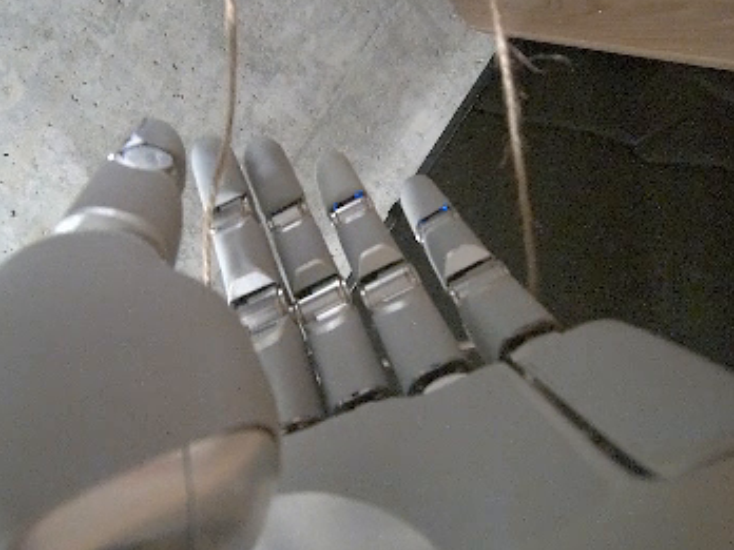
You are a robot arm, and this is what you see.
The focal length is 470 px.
The distance between the lens and the surface at (481, 159) is 81cm.
The surface at (654, 142) has a depth from the camera of 59cm.
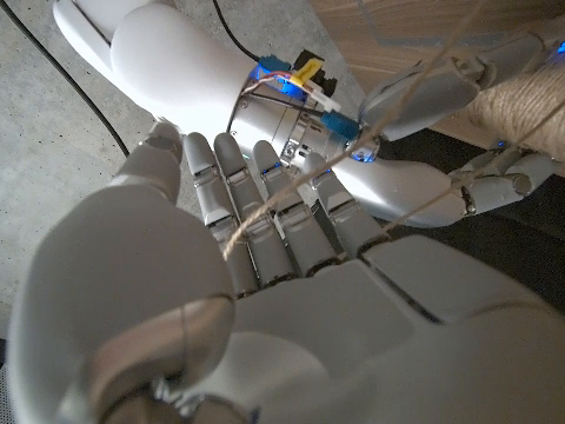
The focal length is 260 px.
The distance between the lens and the surface at (498, 134) is 22cm.
The surface at (280, 74) has a depth from the camera of 21cm.
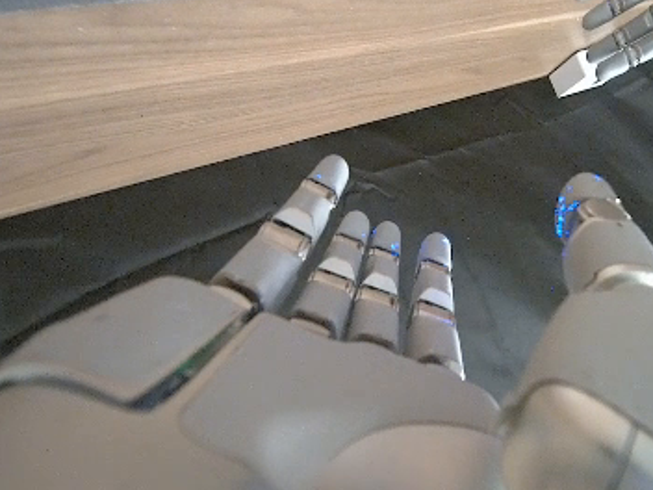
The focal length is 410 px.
The distance between the lens and the surface at (555, 45) is 59cm.
The surface at (227, 149) has a depth from the camera of 50cm.
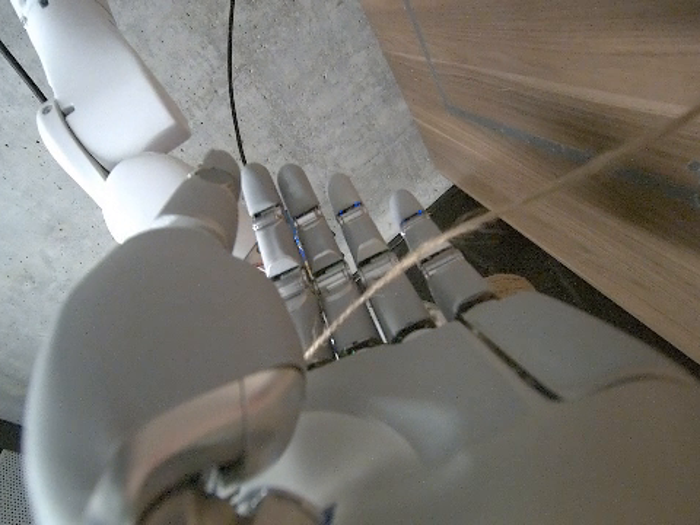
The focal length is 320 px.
The distance between the lens and the surface at (416, 190) is 99cm.
The surface at (285, 134) has a depth from the camera of 79cm.
